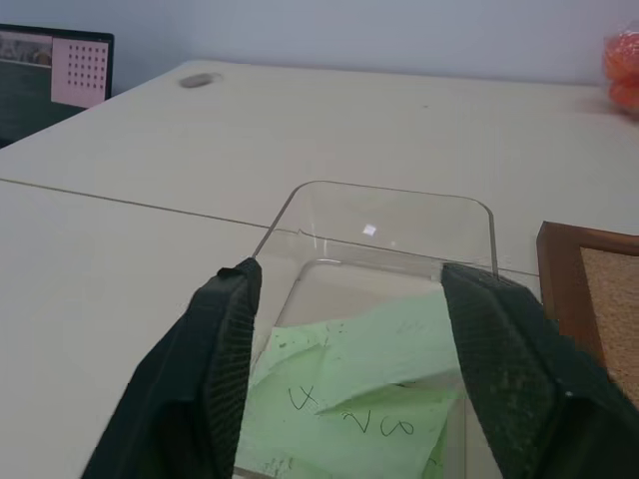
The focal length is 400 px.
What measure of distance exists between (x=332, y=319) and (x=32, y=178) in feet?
1.12

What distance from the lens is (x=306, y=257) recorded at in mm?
252

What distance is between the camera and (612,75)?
0.41 metres

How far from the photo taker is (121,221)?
30.9 cm

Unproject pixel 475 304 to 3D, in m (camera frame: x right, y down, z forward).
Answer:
(0.032, 0.012, 0.082)

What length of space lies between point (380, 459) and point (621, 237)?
0.22 meters

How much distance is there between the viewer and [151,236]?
0.29 metres

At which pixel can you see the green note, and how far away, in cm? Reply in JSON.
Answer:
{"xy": [359, 390], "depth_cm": 16.6}

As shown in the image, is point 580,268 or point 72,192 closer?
point 580,268

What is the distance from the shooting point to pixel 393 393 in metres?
0.17

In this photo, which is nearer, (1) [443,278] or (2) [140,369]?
(2) [140,369]

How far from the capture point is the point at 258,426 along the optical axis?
15.7 cm

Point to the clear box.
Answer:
(389, 195)

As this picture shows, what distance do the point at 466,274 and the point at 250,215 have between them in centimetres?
23.5

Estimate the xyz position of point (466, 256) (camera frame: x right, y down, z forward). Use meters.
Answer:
(0.093, 0.006, 0.253)

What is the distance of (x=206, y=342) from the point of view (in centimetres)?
6.5

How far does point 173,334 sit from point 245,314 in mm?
18

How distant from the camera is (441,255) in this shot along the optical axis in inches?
10.03

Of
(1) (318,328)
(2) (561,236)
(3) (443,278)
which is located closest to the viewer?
(3) (443,278)
